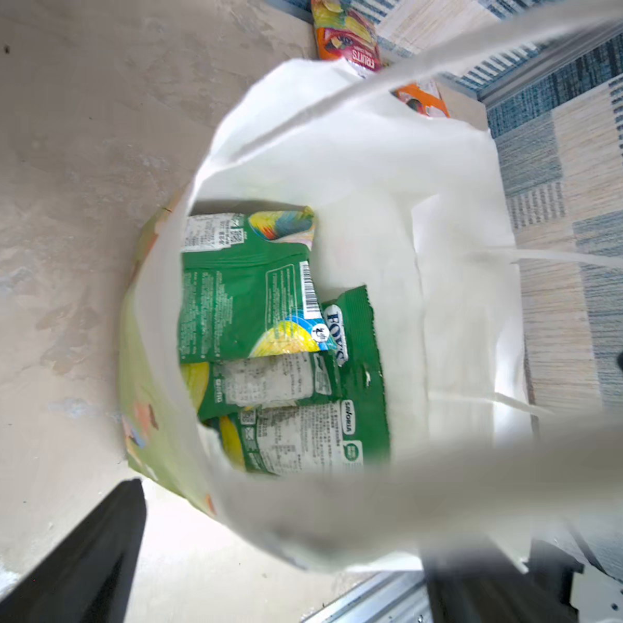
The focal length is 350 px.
> Approach-axis distance from fingertips to the green packet at (250, 312), please.
140 millimetres
> Would the gripper have to move left or right to meet the green packet at (250, 312)?
left
